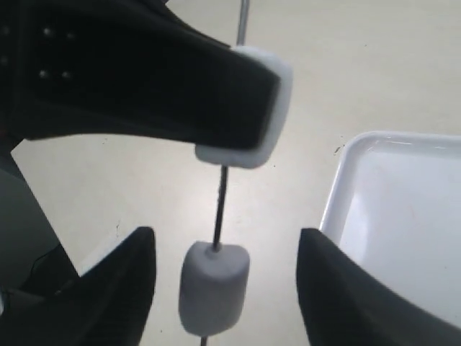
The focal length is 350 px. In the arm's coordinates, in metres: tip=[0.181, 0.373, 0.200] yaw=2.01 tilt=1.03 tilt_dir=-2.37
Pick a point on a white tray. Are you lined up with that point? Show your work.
White tray: pixel (392, 214)
Spot straight below the gripper: (351, 336)
Offset right in the image ≈ 0.051 m
Offset up in the image ≈ 0.094 m
Image right, in the arm's axes = (cos(yaw), sin(yaw)) = (cos(2.01), sin(2.01)) = (-0.425, 0.905)
Image up, in the arm's axes = (-sin(yaw), cos(yaw)) = (-0.905, -0.425)
Move = offset right × image right + offset up × image up = 0.051 × (-0.425, 0.905) + 0.094 × (-0.905, -0.425) = (-0.107, 0.006) m
Goal = tip + move = (0.181, 0.373) + (-0.107, 0.006) = (0.074, 0.379) m
Distance to move = √((-0.107)² + 0.006²) = 0.107 m
Lined up (within 0.02 m)? 0.107 ≥ 0.02, so no
